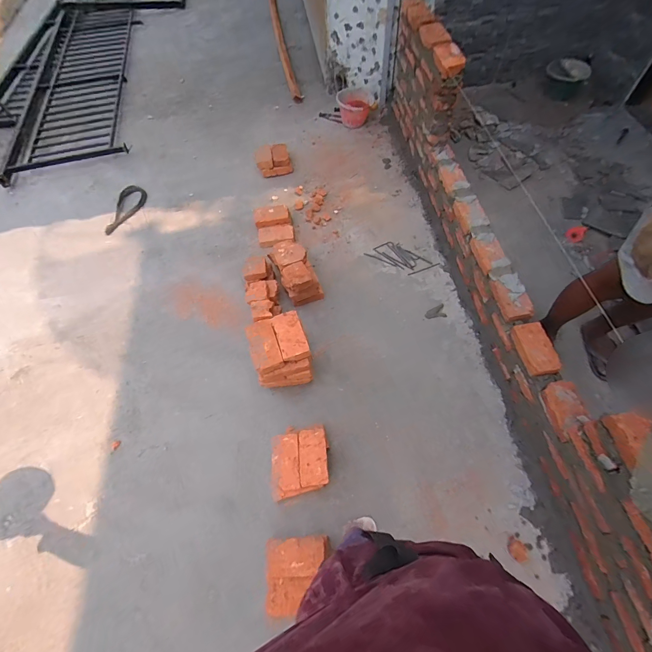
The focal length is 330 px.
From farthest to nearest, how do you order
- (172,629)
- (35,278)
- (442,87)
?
(35,278), (442,87), (172,629)

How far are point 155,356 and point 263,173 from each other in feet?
4.264

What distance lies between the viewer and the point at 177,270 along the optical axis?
1.836 metres

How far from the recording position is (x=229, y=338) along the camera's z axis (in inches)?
64.17

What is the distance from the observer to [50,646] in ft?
3.524

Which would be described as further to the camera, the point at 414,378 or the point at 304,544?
the point at 414,378

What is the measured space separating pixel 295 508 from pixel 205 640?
1.460ft

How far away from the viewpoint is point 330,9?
193.9 centimetres

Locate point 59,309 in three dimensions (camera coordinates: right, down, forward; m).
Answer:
(-1.429, -0.087, 1.791)

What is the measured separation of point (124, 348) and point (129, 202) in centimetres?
103.3

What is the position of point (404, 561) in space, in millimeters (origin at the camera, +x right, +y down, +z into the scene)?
(82, 247, 350)

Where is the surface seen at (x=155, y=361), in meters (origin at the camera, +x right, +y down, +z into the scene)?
(-0.806, 0.166, 1.581)

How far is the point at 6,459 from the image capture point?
1394 mm

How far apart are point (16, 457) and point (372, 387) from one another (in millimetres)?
1521

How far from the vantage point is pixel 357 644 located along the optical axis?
0.638ft

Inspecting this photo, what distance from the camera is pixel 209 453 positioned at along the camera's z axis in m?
1.364

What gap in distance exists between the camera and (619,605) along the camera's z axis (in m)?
0.904

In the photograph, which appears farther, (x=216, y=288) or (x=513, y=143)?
(x=513, y=143)

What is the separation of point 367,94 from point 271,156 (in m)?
0.869

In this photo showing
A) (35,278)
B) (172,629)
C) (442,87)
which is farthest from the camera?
(35,278)

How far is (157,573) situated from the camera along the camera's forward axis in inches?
45.61

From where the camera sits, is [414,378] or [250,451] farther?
[414,378]

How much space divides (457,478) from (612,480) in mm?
477
